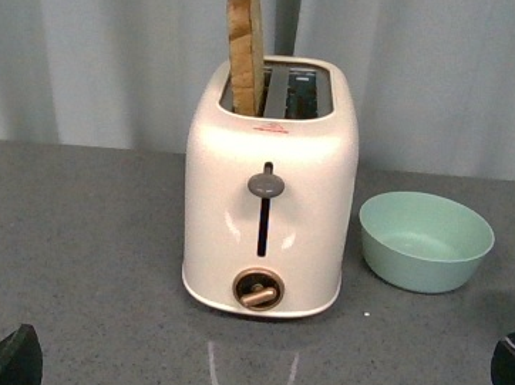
How far ahead, along the approach direction, is the white pop-up toaster at (x=271, y=178) from the gripper fingers? Tell me briefly.

About 26.0 centimetres.

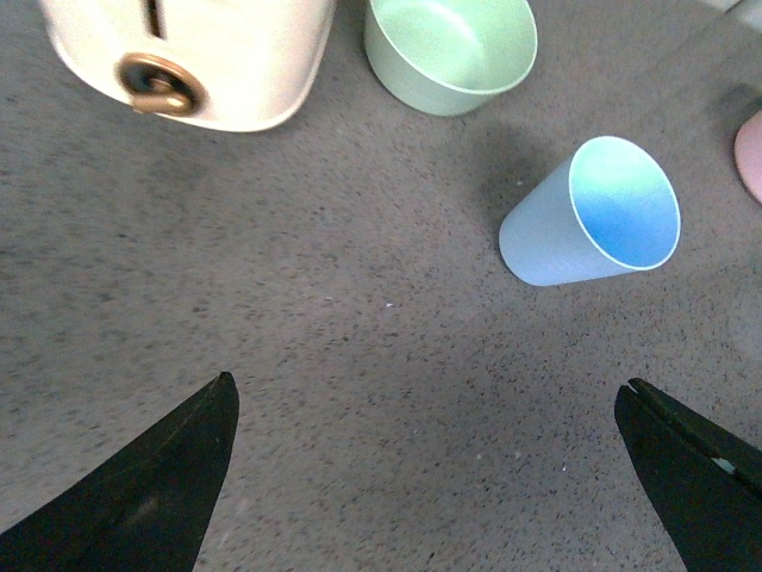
How far ahead, along the approach direction, is the white pop-up toaster at (x=216, y=64) from the gripper fingers? Tell me briefly.

About 14.7 centimetres.

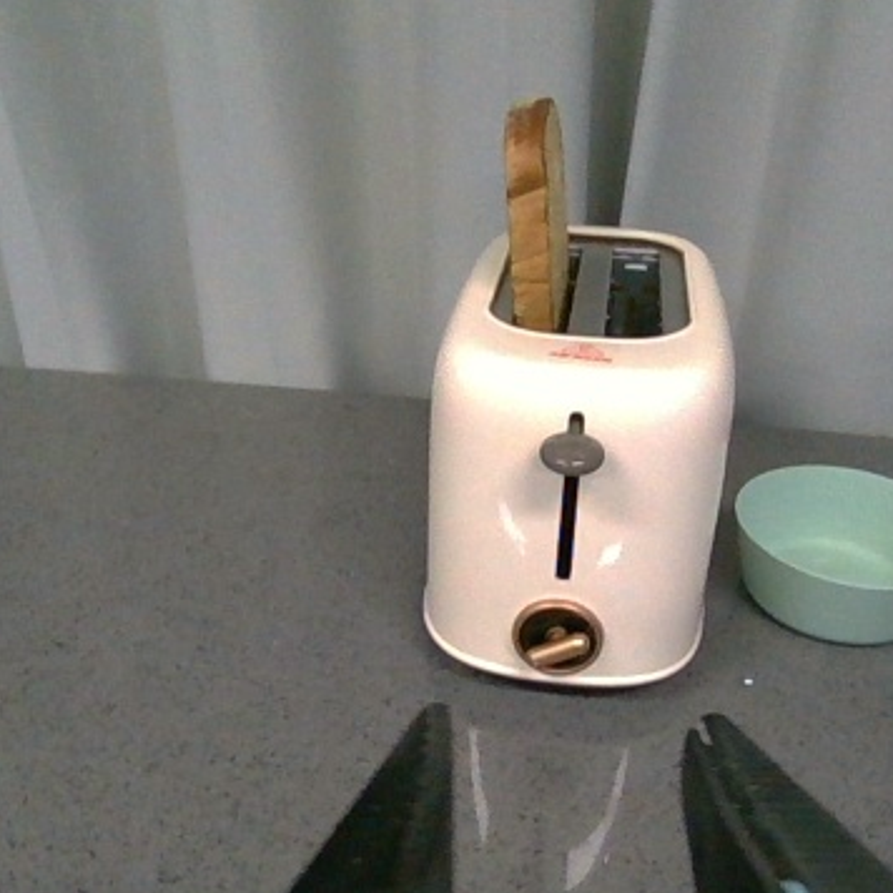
How far ahead, along the approach direction, is the white pop-up toaster at (x=578, y=442) from the gripper fingers? Tell me briefly.

About 25.7 centimetres.

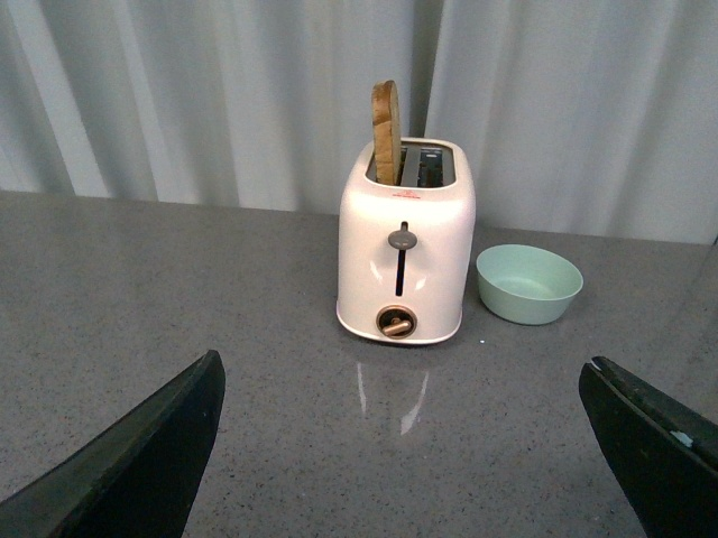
How far ahead, along the approach direction, is the brown slice at (x=385, y=95) from the gripper fingers? Tell me briefly.

About 36.6 centimetres.

